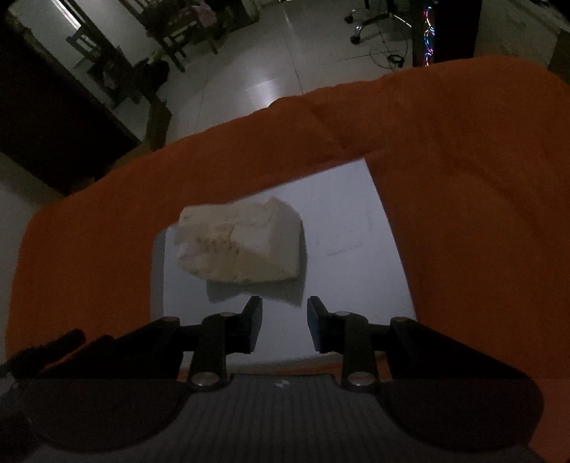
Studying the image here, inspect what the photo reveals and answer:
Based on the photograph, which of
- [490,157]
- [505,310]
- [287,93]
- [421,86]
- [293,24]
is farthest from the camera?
[293,24]

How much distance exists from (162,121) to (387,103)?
1.395 meters

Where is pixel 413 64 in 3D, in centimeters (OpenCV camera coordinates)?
(61.1, -84.8, 96.1)

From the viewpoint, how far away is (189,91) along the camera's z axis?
1530mm

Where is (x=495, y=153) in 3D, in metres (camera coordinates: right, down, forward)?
(0.338, -0.142, 0.312)

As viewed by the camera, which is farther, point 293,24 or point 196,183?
point 293,24

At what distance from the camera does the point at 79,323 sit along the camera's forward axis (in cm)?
45.6

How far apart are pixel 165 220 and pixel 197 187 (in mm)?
90

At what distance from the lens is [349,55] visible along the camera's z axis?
1.145 m

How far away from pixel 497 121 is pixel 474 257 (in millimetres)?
265

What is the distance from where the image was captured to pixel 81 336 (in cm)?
19.5

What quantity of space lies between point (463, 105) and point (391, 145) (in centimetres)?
17.7

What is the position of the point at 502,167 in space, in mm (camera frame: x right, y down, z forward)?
(340, -115, 303)

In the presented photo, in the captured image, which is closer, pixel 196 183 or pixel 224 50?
pixel 196 183

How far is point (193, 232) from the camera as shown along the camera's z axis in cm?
32.1

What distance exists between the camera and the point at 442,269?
0.296 meters

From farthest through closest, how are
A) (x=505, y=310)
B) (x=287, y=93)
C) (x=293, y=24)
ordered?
(x=293, y=24) > (x=287, y=93) > (x=505, y=310)

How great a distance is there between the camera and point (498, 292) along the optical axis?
257 millimetres

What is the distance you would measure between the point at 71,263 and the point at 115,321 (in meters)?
0.284

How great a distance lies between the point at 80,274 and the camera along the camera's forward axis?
0.509 meters

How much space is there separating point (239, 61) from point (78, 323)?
1739 millimetres

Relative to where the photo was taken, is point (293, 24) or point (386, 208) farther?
point (293, 24)

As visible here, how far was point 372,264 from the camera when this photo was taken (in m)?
0.301
